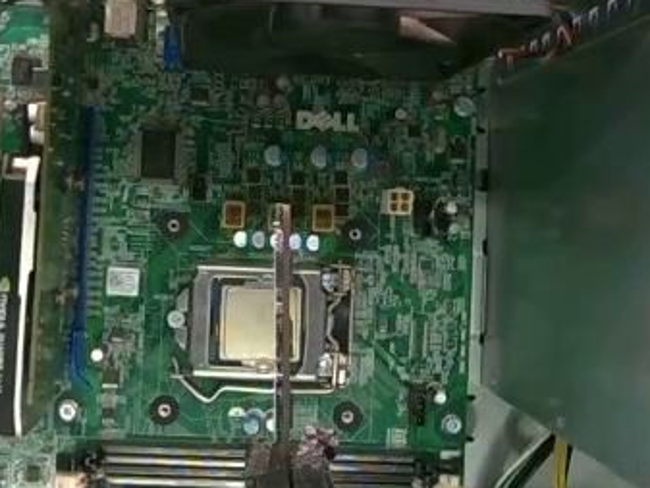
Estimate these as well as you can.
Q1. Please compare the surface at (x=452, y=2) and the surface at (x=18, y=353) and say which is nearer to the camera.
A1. The surface at (x=452, y=2)

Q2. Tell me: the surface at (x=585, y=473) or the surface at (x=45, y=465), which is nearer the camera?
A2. The surface at (x=45, y=465)

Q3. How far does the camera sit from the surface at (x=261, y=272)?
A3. 0.312 m

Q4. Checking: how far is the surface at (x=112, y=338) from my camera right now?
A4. 0.309 m

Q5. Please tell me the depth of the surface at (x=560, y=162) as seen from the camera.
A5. 0.270 m

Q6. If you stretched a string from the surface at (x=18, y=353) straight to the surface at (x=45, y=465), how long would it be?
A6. 0.091 m

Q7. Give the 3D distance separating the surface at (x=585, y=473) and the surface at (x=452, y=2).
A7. 0.247 m

